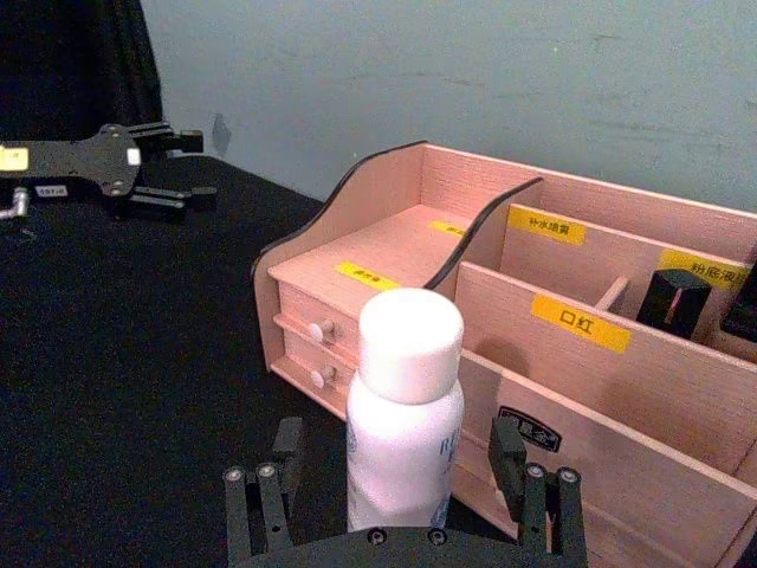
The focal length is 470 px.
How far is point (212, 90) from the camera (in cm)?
76.9
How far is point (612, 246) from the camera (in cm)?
27.2
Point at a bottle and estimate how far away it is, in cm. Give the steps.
Location: (402, 414)
Edges: (347, 410), (464, 410)
Span in pixels = 464 - 347 = 117 px
Physical span: about 4.2 cm
Depth = focal length * physical span / span in pixels = 470 * 4.2 / 117 = 16.9 cm
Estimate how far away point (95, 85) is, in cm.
83.5
